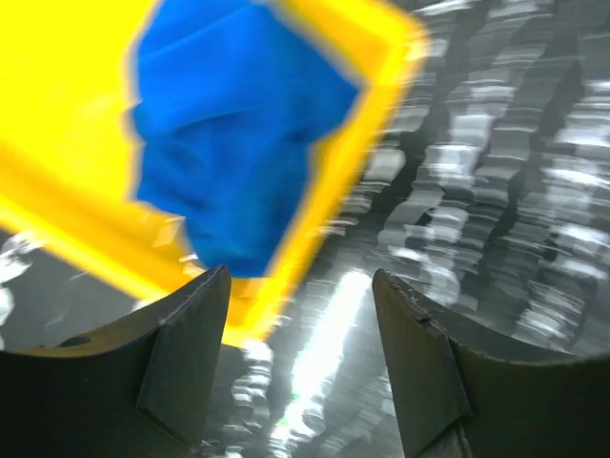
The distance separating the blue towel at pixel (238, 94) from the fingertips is 5.3 inches.
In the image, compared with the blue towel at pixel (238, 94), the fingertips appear lower.
